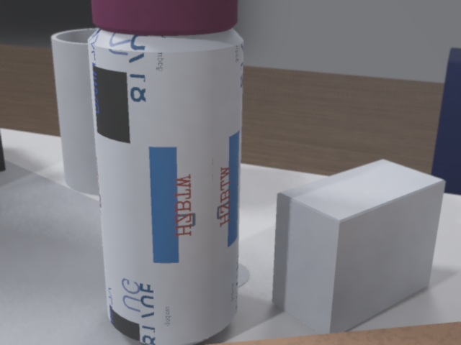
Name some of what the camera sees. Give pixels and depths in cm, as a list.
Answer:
- jar (168, 164): 22.0 cm

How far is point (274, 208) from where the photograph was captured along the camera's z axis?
397 mm

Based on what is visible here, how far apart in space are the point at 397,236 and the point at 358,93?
3939 millimetres

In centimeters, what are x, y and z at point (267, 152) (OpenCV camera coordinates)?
(18.3, -10.1, 289.2)

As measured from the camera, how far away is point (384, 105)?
3.778 meters

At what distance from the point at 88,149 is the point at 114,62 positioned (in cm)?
20.0

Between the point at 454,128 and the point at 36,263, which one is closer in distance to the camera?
the point at 36,263

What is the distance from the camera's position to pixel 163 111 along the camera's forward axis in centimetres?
21.2

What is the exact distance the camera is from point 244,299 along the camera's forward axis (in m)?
0.294

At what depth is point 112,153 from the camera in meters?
0.225

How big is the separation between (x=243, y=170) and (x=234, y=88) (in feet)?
0.780

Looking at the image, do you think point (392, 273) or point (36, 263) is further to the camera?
point (36, 263)

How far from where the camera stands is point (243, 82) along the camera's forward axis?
435.1cm

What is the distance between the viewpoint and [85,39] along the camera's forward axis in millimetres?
438

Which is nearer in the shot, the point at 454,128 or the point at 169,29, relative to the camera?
the point at 169,29

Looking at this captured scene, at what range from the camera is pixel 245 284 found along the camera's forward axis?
307 mm

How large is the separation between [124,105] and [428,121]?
11.363 ft

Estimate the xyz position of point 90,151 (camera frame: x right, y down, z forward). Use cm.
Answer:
(-9.6, -1.5, 40.1)
